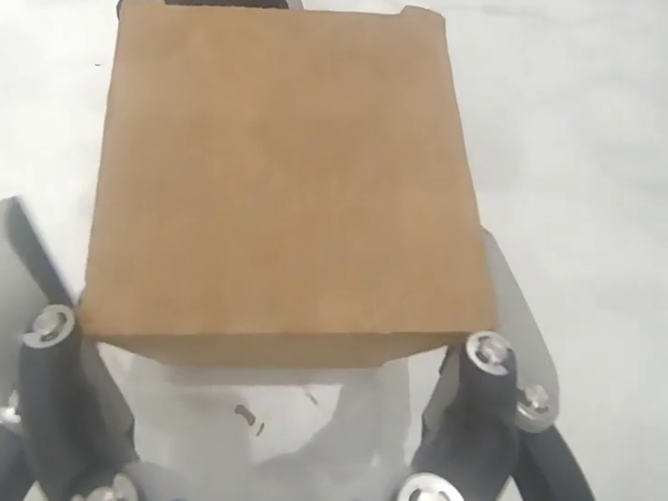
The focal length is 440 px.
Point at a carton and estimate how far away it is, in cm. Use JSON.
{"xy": [285, 179], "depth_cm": 9.1}
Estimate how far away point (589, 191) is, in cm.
19.3
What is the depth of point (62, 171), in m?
0.184
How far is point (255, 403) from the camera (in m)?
0.153
